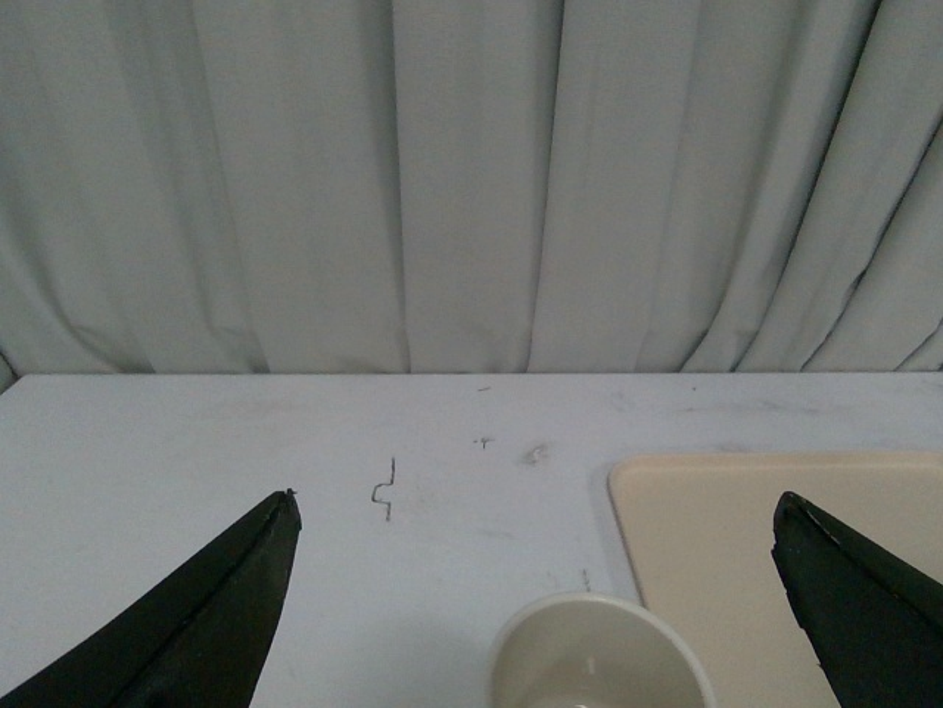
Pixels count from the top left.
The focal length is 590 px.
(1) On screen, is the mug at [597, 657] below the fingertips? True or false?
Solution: True
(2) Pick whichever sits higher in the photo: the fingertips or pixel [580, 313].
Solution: Pixel [580, 313]
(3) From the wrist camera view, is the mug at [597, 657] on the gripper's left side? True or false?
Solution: False
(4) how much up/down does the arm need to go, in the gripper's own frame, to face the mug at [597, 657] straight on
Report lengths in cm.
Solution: down 21.4
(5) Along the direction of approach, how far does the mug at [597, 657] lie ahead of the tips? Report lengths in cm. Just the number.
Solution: 10.9
